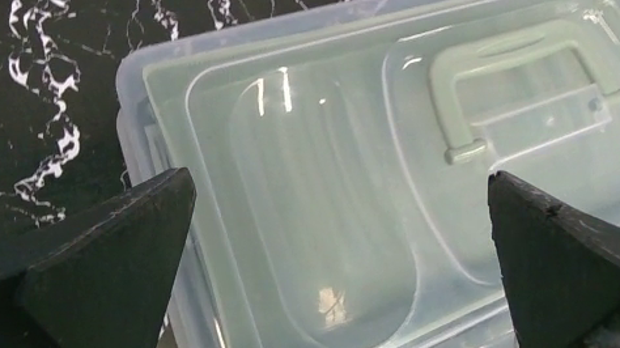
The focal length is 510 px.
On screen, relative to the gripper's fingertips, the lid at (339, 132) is higher.
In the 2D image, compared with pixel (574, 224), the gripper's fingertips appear higher.
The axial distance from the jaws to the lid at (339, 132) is 8.1 centimeters.
